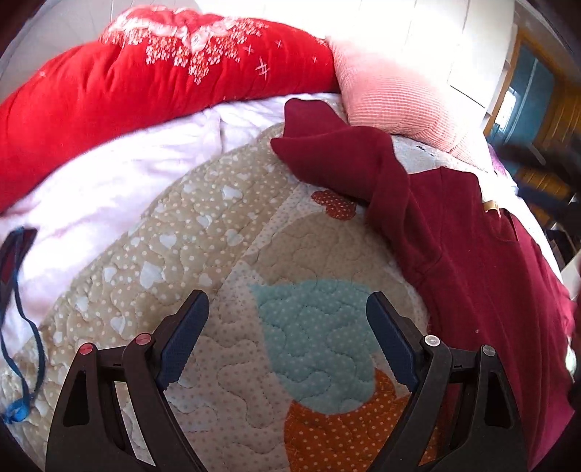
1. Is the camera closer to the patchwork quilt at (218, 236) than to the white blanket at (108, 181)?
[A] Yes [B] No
A
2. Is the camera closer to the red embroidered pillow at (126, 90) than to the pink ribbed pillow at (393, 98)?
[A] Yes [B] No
A
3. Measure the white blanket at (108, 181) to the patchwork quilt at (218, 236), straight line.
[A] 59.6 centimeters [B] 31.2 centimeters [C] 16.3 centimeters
C
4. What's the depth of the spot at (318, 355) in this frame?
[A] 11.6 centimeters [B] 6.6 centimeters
A
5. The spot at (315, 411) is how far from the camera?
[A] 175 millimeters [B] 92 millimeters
B
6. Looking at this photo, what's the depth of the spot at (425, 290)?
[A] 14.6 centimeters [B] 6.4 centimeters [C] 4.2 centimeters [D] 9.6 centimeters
A
